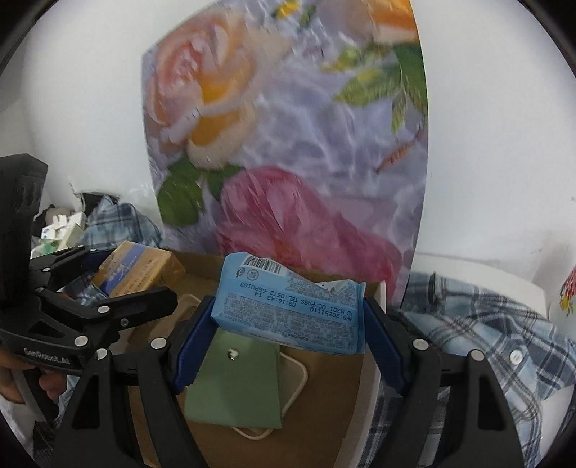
Tell me how wide the light blue tissue pack seen at (288, 306) is. I need it in inches. Tell me briefly.
1.3 inches wide.
